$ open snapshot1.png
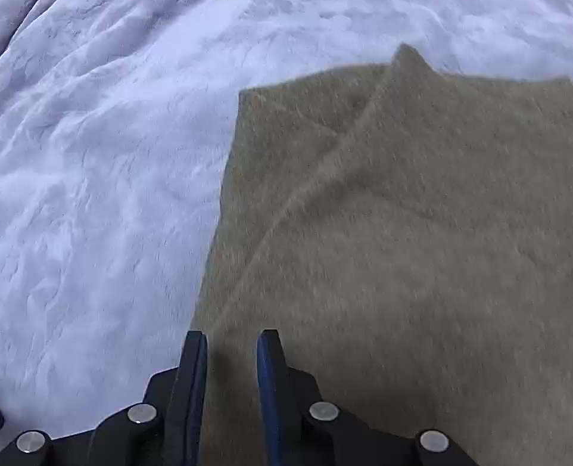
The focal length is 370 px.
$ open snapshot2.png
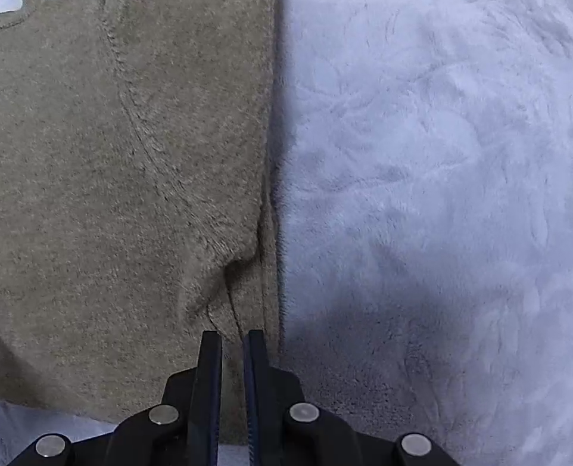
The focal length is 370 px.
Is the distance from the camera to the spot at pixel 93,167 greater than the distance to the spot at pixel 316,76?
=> No
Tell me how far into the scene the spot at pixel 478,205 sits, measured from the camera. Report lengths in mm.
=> Approx. 147 mm
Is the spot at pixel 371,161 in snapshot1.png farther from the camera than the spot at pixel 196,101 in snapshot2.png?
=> Yes
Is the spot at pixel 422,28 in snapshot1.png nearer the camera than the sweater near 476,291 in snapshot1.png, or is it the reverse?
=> The sweater near 476,291 in snapshot1.png
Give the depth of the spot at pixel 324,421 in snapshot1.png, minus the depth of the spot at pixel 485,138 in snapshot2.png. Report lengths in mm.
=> -72 mm
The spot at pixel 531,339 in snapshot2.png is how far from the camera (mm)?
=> Approx. 139 mm
